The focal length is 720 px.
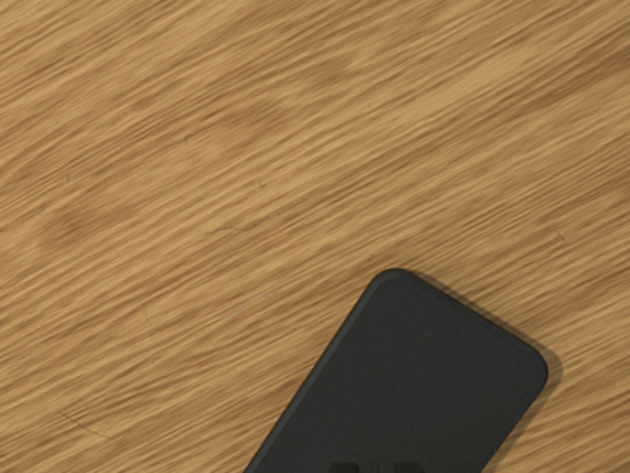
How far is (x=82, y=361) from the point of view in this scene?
247 mm

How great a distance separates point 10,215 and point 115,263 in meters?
0.037

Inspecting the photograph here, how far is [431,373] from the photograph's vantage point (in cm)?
24.0

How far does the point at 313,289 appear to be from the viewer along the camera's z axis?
242 mm

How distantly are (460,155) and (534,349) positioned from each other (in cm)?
7.0

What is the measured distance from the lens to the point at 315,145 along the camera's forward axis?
0.756 feet

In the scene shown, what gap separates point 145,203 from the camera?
235 mm

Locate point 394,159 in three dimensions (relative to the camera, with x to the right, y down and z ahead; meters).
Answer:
(0.026, -0.025, 0.232)

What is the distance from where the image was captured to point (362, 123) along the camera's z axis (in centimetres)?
22.9

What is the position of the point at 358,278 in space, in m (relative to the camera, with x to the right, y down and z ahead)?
(0.015, 0.014, 0.241)

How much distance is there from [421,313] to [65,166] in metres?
0.124

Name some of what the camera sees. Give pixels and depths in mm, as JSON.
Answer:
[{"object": "phone", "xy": [389, 405], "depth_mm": 243}]

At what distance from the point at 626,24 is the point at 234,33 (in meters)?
0.122

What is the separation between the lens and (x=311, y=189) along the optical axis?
0.234 m

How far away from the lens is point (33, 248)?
0.238 metres
